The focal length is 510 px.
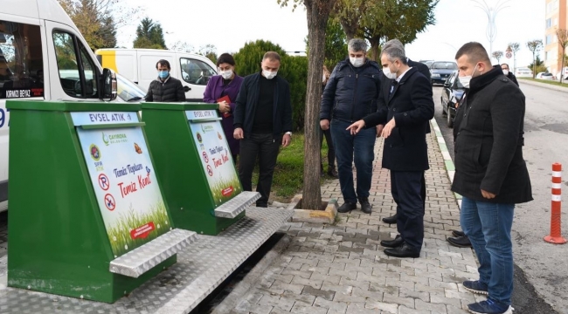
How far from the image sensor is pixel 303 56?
13.8m

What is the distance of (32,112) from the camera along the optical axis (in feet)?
10.5

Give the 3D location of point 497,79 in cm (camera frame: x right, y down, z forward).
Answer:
(154, -56, 367)

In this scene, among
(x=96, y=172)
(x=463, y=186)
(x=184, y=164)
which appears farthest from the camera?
(x=184, y=164)

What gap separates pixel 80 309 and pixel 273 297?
1.46 meters

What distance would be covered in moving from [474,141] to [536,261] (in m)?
2.20

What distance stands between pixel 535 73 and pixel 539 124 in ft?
222

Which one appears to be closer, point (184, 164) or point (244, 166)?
point (184, 164)

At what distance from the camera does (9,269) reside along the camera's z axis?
133 inches

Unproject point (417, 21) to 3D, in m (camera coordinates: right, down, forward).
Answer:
(6.63, -6.76, 25.38)

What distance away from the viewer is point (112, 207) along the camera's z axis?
129 inches

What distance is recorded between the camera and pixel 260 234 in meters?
4.81

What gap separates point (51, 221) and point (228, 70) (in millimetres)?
3539

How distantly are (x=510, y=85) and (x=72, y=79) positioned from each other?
5231 millimetres

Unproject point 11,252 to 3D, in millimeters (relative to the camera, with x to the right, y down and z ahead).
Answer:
(-1796, 631, 3367)

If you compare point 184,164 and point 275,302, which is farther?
point 184,164

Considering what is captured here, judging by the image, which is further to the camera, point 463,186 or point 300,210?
point 300,210

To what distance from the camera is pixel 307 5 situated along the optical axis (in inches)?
242

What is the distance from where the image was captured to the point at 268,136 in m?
5.96

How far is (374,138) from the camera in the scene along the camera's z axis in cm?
636

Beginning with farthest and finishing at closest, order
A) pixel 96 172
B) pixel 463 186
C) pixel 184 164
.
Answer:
pixel 184 164 → pixel 463 186 → pixel 96 172

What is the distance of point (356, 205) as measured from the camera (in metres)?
6.88

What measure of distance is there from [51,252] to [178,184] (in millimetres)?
1598
